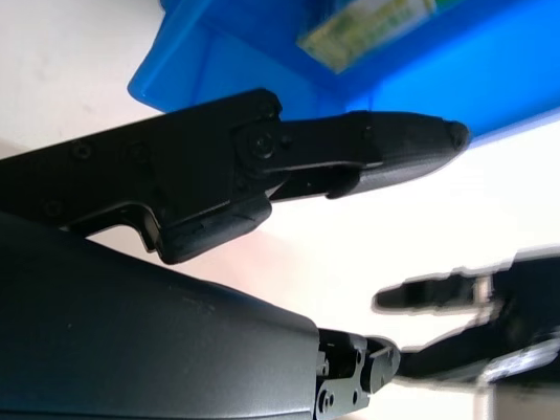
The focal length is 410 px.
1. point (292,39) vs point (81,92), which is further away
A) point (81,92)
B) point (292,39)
A
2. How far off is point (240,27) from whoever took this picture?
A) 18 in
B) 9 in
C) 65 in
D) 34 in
B
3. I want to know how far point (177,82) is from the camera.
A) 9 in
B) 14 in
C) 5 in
A
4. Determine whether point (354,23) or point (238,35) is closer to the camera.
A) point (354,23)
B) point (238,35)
A
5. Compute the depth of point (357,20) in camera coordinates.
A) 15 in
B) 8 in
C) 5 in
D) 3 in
B
